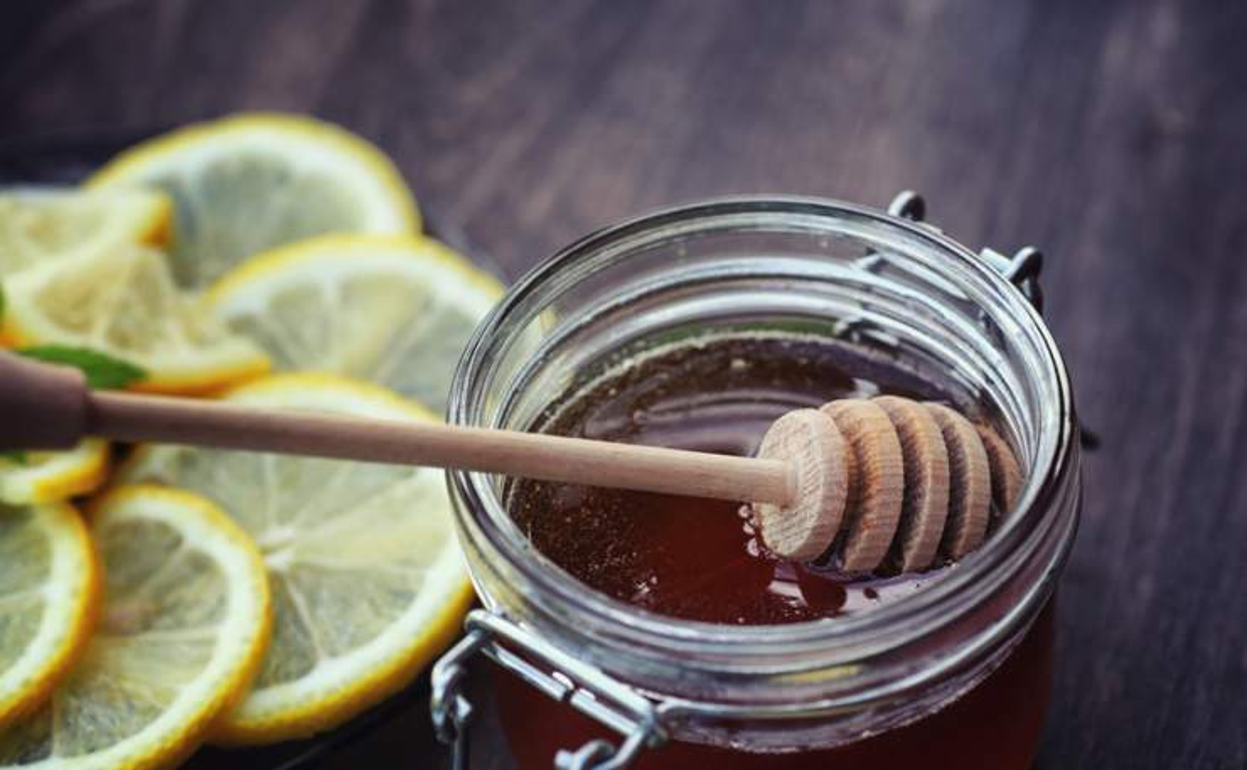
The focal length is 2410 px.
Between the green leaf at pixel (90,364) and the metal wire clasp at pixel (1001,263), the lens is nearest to the metal wire clasp.
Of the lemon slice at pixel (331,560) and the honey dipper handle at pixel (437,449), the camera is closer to the honey dipper handle.
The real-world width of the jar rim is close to 3 inches.
